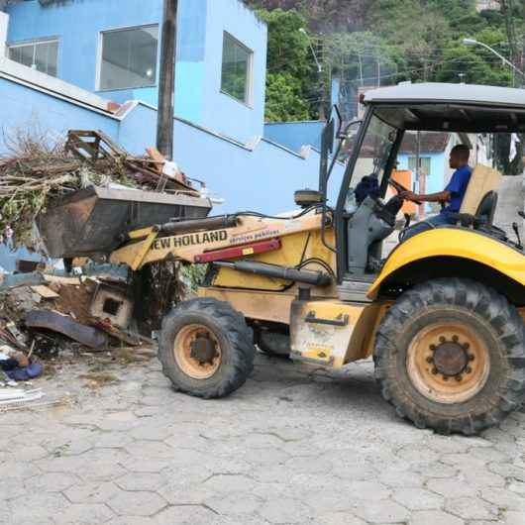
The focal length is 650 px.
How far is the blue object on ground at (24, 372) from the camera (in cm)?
543.4
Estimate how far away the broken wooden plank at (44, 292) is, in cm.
621.1
